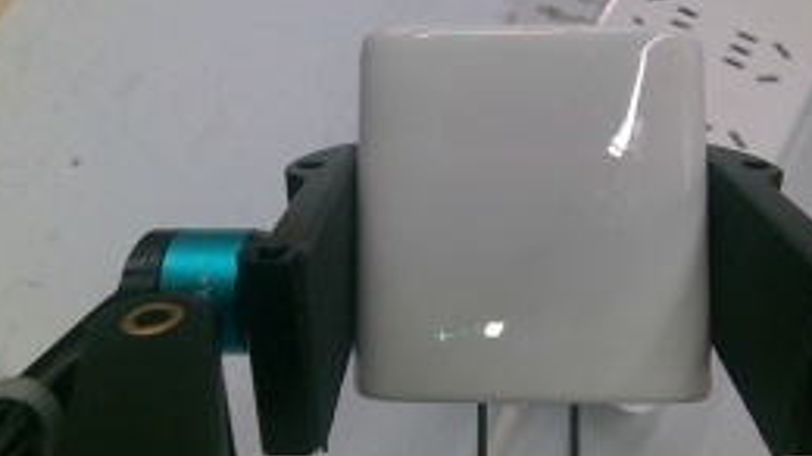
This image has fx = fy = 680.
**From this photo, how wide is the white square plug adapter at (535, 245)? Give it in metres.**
0.048 metres

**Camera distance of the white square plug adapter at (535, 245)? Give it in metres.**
0.093 metres

